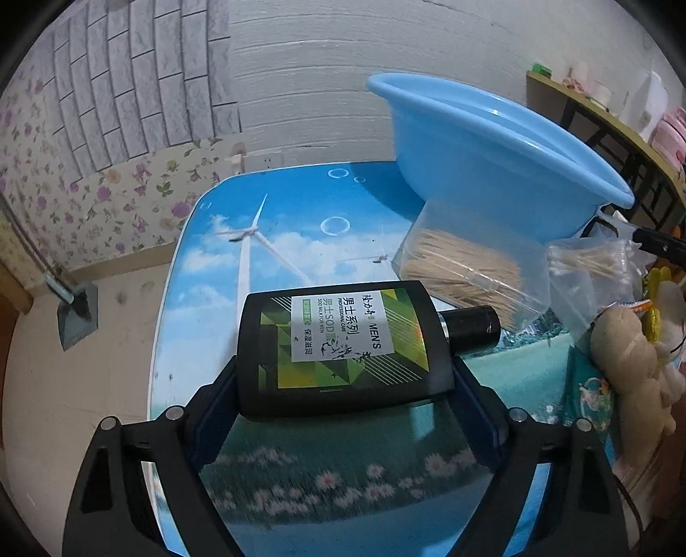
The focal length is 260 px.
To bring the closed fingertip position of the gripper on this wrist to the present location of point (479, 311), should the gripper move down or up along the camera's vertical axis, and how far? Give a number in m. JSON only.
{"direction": "up", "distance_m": 0.023}

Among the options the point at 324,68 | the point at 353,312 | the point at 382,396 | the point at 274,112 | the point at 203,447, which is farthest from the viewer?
the point at 274,112

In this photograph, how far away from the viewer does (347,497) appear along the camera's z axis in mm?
84

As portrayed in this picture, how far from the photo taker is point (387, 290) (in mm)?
117

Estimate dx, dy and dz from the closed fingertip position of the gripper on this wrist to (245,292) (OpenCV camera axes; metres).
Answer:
(-0.059, -0.031, 0.018)

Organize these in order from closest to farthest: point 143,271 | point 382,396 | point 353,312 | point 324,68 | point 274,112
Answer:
point 382,396 < point 353,312 < point 324,68 < point 274,112 < point 143,271

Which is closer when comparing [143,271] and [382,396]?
[382,396]

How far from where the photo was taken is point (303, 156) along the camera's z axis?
27.25 inches

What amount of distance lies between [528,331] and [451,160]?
11.8 centimetres

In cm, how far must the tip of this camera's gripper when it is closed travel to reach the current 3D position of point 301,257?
7.0

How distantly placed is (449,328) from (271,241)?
12.8 centimetres

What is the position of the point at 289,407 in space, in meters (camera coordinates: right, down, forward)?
(-0.020, 0.044, 0.088)

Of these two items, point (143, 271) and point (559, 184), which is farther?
point (143, 271)

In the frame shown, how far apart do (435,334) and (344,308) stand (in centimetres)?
4.0

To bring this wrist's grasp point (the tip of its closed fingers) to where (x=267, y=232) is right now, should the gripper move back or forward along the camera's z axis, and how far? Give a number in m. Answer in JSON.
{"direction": "forward", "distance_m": 0.051}

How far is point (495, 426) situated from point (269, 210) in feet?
0.66

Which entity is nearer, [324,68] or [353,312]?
[353,312]

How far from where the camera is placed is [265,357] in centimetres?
9.7

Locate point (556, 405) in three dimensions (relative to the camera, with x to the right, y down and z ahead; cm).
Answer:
(12.3, 6.9, 10.4)

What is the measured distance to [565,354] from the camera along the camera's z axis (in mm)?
124

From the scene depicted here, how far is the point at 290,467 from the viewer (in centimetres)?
9.2

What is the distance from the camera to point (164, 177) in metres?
0.61

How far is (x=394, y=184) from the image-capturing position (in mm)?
227

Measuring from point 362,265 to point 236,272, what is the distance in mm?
80

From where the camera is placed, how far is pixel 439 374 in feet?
0.31

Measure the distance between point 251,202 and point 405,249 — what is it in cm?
13.5

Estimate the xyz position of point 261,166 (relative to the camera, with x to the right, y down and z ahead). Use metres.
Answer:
(-0.242, -0.352, 0.684)
